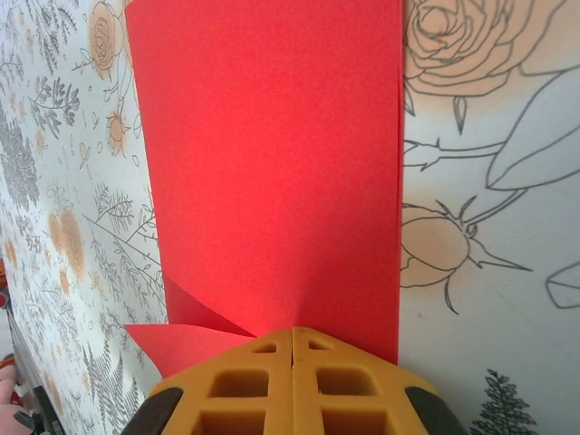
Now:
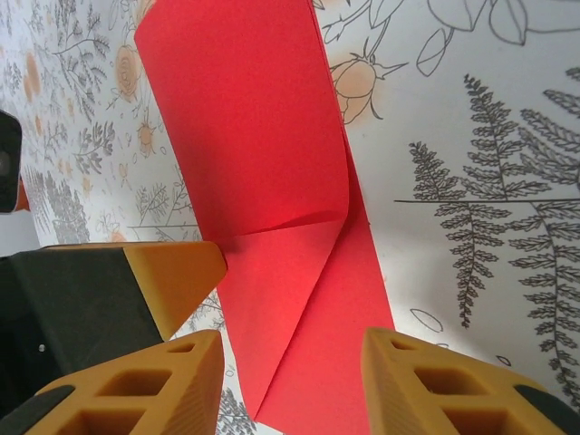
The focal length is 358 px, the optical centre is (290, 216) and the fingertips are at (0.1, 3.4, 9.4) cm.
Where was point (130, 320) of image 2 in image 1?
out of view
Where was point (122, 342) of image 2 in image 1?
out of view
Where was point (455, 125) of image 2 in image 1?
[572, 392]
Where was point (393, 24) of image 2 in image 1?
[528, 203]
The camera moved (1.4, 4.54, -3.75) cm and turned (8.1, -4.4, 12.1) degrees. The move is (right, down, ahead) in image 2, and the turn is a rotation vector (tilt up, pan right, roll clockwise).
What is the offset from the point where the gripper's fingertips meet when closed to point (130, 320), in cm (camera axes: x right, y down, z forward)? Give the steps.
In image 1: out of view, so can't triangulate
Estimated depth ~ 11.7 cm
Right of the camera = (x - centre x) * depth / focal length = (130 - 290) * 11.7 / 358 = -5.2 cm
Down from the camera = (y - centre y) * depth / focal length = (320 - 216) * 11.7 / 358 = 3.4 cm
Offset = (right, down, depth) - fingertips = (-5.2, 3.4, 11.7) - (0.1, 3.4, 9.4) = (-5.3, 0.0, 2.3) cm
Between the fingers? no
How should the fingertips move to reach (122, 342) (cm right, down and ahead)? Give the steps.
In image 1: out of view, so can't triangulate
Estimated depth ~ 11.6 cm
Right of the camera = (x - centre x) * depth / focal length = (122 - 290) * 11.6 / 358 = -5.4 cm
Down from the camera = (y - centre y) * depth / focal length = (342 - 216) * 11.6 / 358 = 4.1 cm
Offset = (right, down, depth) - fingertips = (-5.4, 4.1, 11.6) - (0.1, 3.4, 9.4) = (-5.5, 0.7, 2.2) cm
Between the fingers? no
